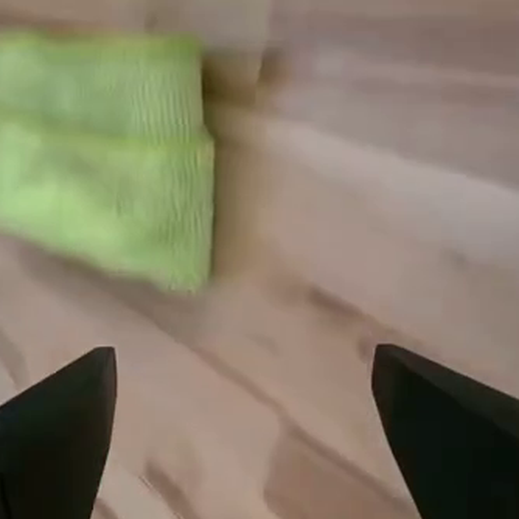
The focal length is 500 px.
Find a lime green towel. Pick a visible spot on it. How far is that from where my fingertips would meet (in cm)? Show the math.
Where the fingertips would meet: pixel (248, 367), depth ≈ 10.9 cm
Lime green towel: pixel (87, 139), depth ≈ 18.7 cm
Forward = object depth − fingertip depth = 18.7 − 10.9 = 7.8 cm
Right of the fingertips ≈ -5.2 cm
Down from the fingertips ≈ -7.2 cm
Total distance = √(forward² + right² + down²) = √(7.8² + (-5.2)² + (-7.2)²) = 11.8 cm
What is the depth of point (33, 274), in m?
0.29
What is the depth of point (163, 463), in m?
0.23
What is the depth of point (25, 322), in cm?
31.4
